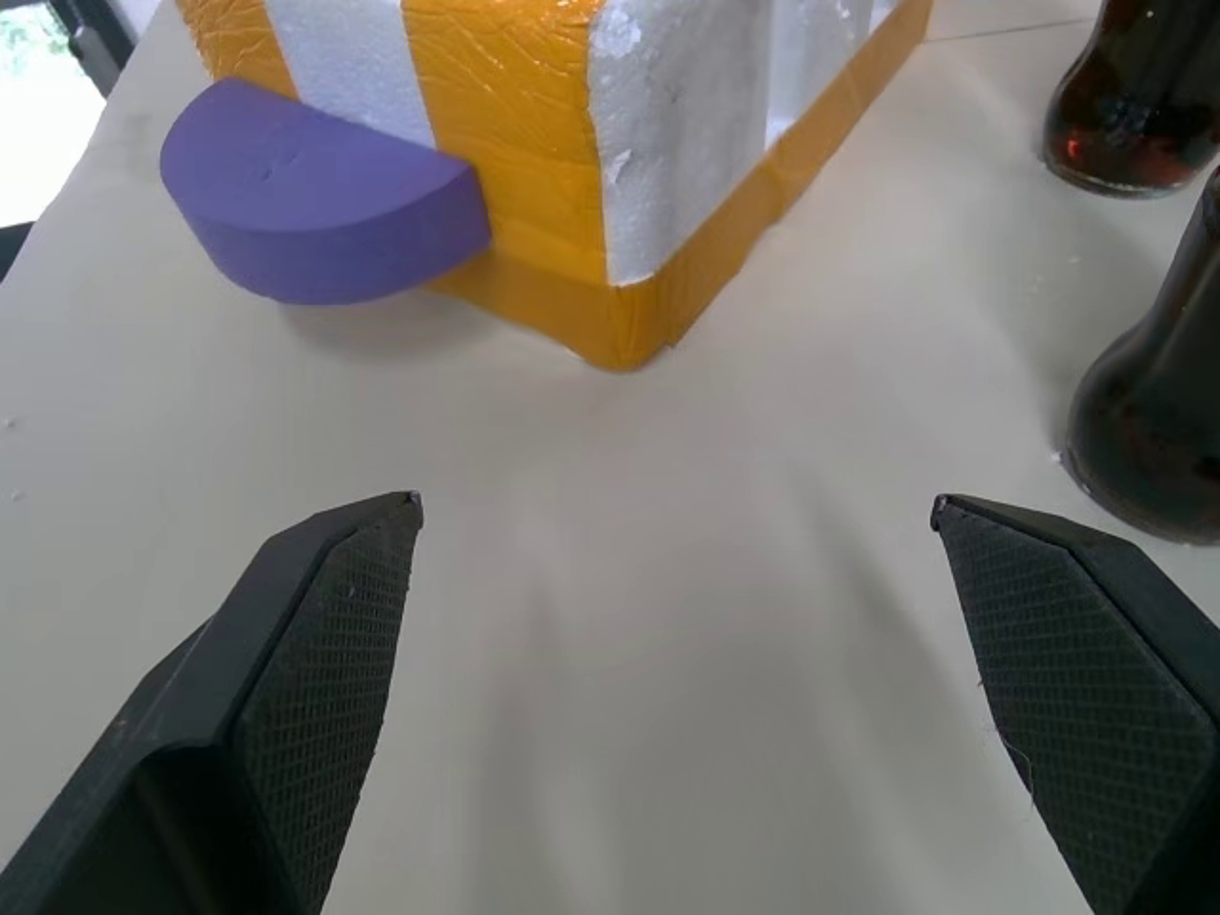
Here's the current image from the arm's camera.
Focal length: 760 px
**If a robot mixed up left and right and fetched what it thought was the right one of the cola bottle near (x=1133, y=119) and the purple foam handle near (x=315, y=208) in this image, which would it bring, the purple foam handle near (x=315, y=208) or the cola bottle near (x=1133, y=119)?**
The purple foam handle

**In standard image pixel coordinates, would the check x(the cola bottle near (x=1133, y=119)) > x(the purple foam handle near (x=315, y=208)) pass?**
Yes

